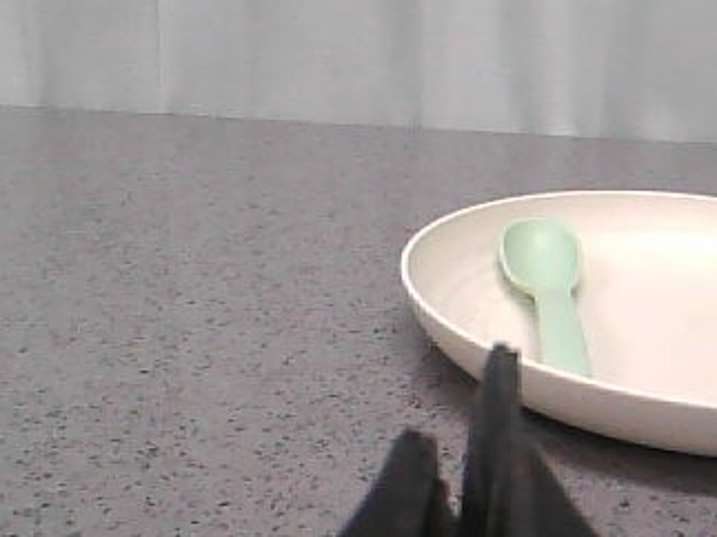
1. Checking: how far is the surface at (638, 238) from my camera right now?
around 19.3 inches
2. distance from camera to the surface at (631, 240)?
around 19.2 inches
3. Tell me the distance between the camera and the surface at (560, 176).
around 25.8 inches
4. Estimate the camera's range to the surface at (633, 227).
around 19.4 inches
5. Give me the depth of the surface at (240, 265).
around 19.5 inches
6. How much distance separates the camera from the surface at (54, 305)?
around 17.6 inches
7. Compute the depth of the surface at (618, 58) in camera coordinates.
around 29.2 inches
